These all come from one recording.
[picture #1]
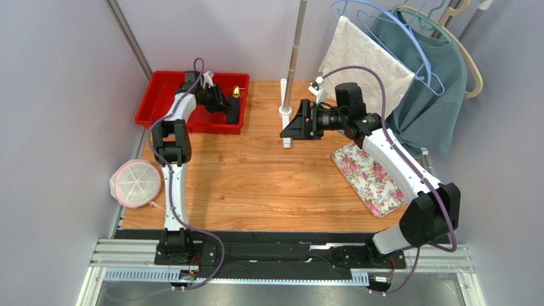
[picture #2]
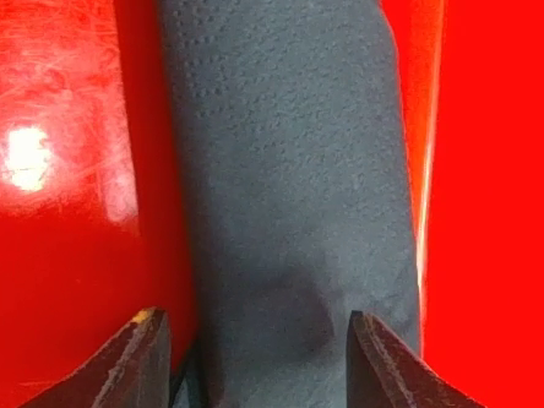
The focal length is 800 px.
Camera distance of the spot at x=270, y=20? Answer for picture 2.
140 mm
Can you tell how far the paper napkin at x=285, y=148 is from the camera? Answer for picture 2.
147 mm
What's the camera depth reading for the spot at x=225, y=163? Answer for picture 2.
146 mm
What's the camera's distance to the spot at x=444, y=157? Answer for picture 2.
188 mm
